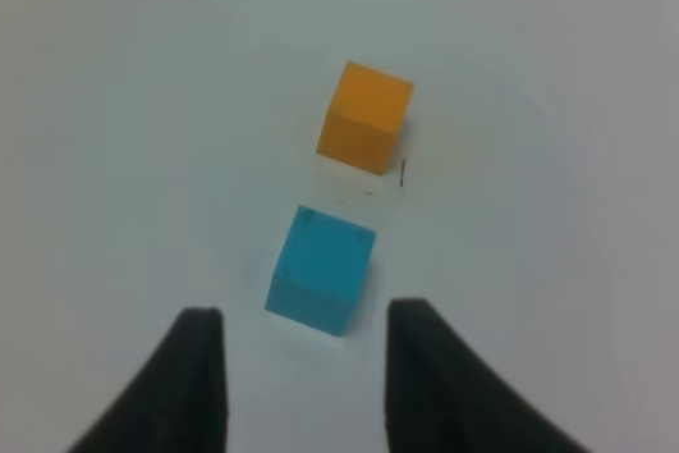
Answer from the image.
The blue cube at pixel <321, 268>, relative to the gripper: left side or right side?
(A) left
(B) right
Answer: (B) right
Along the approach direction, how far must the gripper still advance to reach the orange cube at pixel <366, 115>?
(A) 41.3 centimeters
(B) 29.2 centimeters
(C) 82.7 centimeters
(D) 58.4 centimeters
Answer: (B) 29.2 centimeters
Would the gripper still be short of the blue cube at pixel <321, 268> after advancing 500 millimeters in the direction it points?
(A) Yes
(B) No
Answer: (B) No
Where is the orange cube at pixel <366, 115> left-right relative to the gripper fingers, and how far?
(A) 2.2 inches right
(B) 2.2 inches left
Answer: (A) 2.2 inches right
